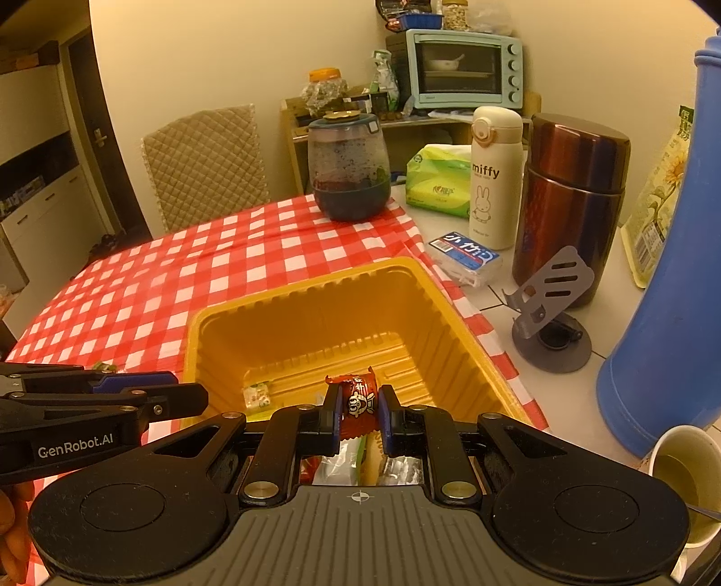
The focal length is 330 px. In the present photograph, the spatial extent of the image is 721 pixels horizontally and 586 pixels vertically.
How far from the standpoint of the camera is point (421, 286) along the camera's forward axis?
28.0cm

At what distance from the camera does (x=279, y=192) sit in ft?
4.358

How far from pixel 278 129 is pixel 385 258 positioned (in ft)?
3.490

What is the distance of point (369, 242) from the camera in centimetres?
45.9

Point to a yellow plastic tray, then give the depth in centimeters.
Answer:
(198, 324), 27.1 centimeters

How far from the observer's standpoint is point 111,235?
8.030 ft

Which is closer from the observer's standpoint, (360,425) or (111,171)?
(360,425)

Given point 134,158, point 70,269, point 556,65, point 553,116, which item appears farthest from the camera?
point 70,269

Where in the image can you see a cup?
(685, 478)

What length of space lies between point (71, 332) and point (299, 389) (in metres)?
0.426

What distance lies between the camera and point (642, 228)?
0.347 metres

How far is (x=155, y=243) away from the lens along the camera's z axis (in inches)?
22.85

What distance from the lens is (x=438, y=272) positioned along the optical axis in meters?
0.381

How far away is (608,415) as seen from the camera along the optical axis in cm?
21.7

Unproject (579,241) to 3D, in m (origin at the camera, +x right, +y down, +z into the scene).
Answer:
(0.220, -0.069, 0.279)

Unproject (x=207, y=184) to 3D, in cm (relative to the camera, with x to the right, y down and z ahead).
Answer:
(-53.1, -44.7, 104.8)

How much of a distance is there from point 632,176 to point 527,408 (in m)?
0.848

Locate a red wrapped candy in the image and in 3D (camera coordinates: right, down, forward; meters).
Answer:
(356,399), at (-0.001, 0.034, 0.129)

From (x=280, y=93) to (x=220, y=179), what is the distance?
1.400ft

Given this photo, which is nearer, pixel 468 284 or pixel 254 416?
pixel 254 416
